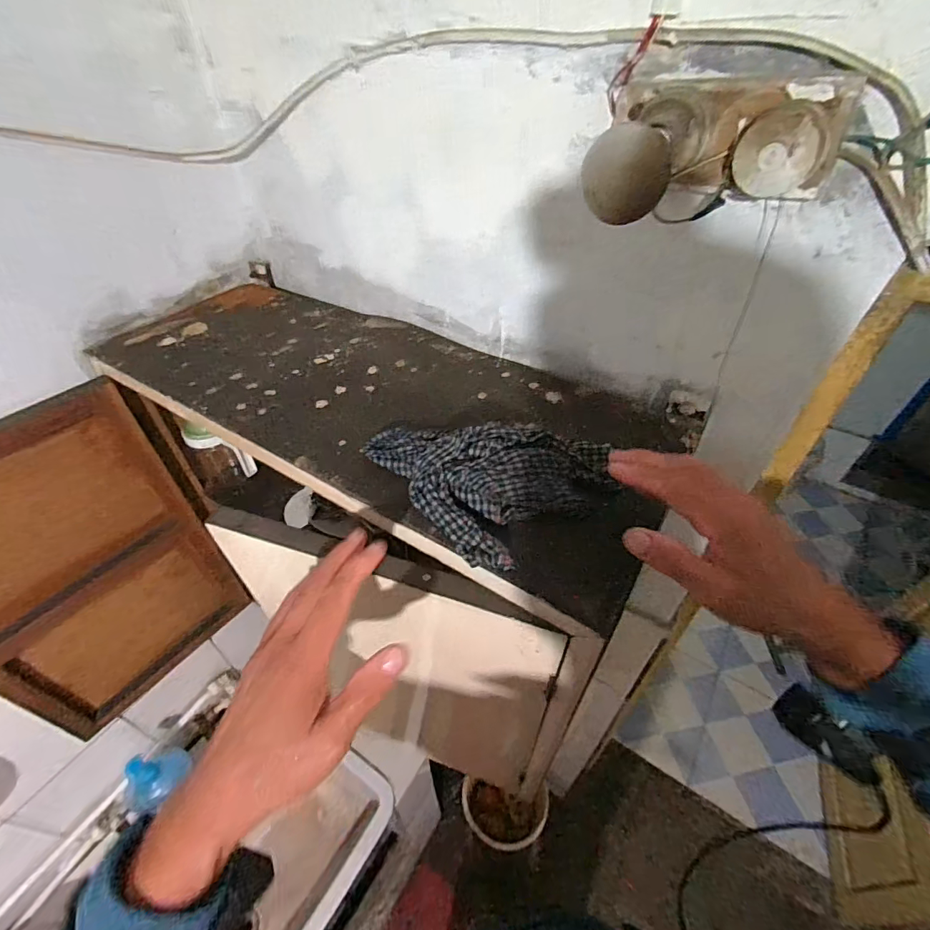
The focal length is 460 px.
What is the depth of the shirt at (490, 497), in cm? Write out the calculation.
Edges: (362, 448), (611, 448)
Real size ≈ 24.3 cm
Apparent size = 611 − 362 = 249 px
Distance from the camera = focal length × real size ÷ apparent size = 460 × 24.3 ÷ 249 = 44.9 cm
